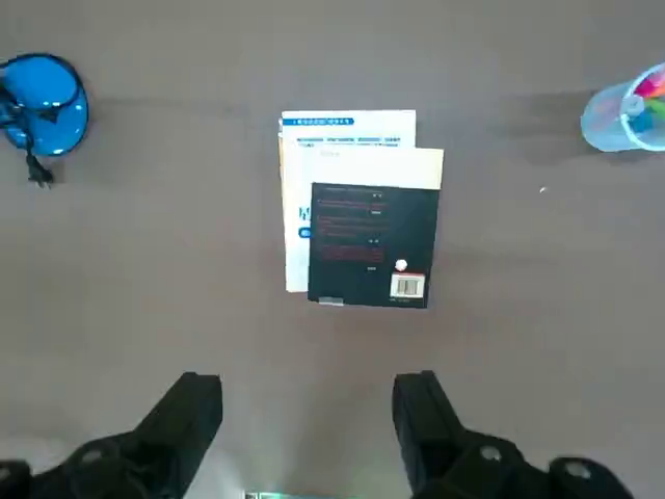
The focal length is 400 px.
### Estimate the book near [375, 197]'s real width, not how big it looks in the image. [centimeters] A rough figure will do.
About 16 centimeters, judging by the image.

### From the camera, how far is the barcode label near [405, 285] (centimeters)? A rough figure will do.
Close to 53 centimeters.

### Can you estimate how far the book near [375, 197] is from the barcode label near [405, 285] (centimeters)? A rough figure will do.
They're about 12 centimeters apart.

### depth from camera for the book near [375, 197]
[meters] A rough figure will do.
0.51 meters.

